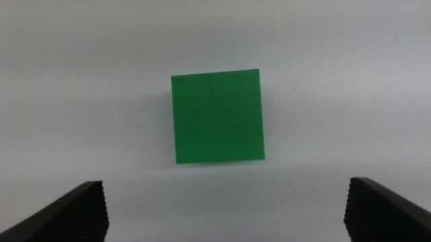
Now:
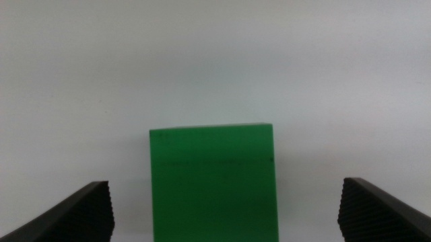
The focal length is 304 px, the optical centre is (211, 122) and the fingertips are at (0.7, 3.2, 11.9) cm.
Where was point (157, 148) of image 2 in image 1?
[176, 89]
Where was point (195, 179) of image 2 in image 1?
[204, 110]
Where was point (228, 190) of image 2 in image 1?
[227, 116]
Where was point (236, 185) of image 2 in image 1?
[231, 112]
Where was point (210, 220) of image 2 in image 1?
[214, 138]
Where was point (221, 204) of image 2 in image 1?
[222, 126]
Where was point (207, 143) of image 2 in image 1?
[212, 84]
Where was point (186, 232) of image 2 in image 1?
[198, 146]
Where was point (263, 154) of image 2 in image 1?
[253, 91]
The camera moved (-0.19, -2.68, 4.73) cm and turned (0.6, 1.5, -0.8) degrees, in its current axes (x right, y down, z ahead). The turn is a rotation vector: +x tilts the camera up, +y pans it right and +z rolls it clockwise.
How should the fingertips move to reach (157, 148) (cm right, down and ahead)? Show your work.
In image 1: (176, 89)
Lens distortion: small
Without the rotation = (176, 89) rotated by (-0.6, -1.5, 0.8) degrees = (168, 92)
Shift in y = 92 − 148 = -56 px
Pixels from centre = 92 − 122 = -30 px
Depth = (focal length × move down − pixels from centre × move ahead) ÷ shift = (304 × (-2.68) − (-30) × 4.73) ÷ (-56) = (-814.72 − (-141.9)) ÷ (-56) = -672.82 ÷ (-56) = 12.0 cm
Right of the camera = (x − centre x) × depth ÷ focal length = (157 − 211) × 12.0 ÷ 304 = -2.1 cm
Down from the camera = (y − centre y) × depth ÷ focal length = (148 − 122) × 12.0 ÷ 304 = 1.0 cm
Offset = (right, down, depth) − fingertips = (-2.1, 1.0, 12.0) − (0.7, 3.2, 11.9) = (-2.8, -2.2, 0.1) cm
Would closing now pinch that exact spot? no
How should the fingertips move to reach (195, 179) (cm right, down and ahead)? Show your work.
In image 1: (204, 110)
Lens distortion: small
Without the rotation = (204, 110) rotated by (-0.6, -1.5, 0.8) degrees = (196, 113)
Shift in y = 113 − 179 = -66 px
Pixels from centre = 113 − 122 = -9 px
Depth = (focal length × move down − pixels from centre × move ahead) ÷ shift = (304 × (-2.68) − (-9) × 4.73) ÷ (-66) = (-814.72 − (-42.57)) ÷ (-66) = -772.15 ÷ (-66) = 11.7 cm
Right of the camera = (x − centre x) × depth ÷ focal length = (195 − 211) × 11.7 ÷ 304 = -0.6 cm
Down from the camera = (y − centre y) × depth ÷ focal length = (179 − 122) × 11.7 ÷ 304 = 2.2 cm
Offset = (right, down, depth) − fingertips = (-0.6, 2.2, 11.7) − (0.7, 3.2, 11.9) = (-1.3, -1.0, -0.2) cm
Would closing now pinch that exact spot? maybe
